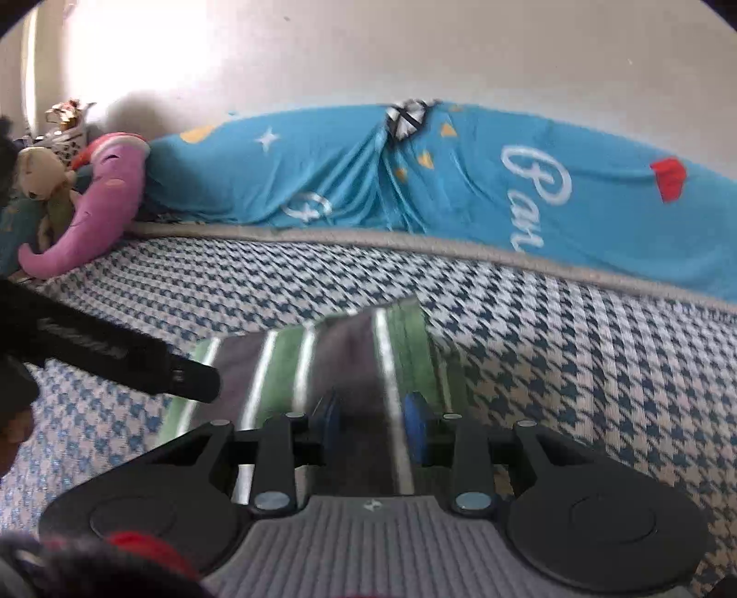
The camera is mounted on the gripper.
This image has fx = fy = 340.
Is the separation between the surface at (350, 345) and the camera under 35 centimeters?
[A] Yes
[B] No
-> [A] Yes
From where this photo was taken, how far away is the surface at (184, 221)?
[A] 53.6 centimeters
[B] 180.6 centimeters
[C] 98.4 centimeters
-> [A] 53.6 centimeters
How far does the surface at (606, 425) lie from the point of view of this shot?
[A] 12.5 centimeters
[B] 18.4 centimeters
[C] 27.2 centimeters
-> [B] 18.4 centimeters
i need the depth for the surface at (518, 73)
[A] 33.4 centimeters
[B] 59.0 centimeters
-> [A] 33.4 centimeters
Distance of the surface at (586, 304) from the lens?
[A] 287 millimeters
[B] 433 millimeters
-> [A] 287 millimeters
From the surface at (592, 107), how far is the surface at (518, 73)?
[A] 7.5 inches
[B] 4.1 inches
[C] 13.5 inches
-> [B] 4.1 inches
